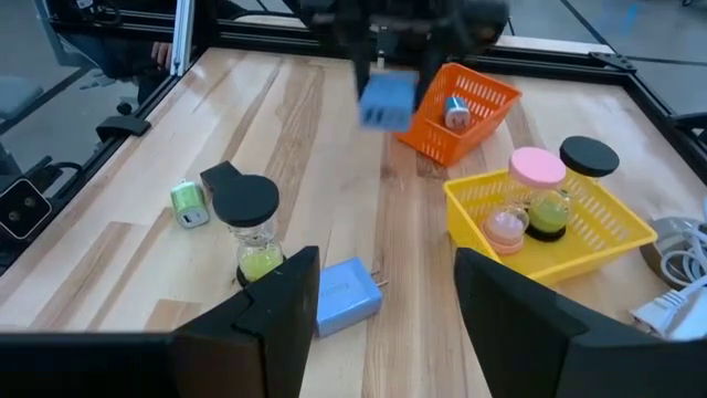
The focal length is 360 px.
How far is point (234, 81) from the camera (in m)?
0.557
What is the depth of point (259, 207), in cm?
24.7
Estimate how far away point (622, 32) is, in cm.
302.5
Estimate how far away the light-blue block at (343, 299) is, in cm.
28.8
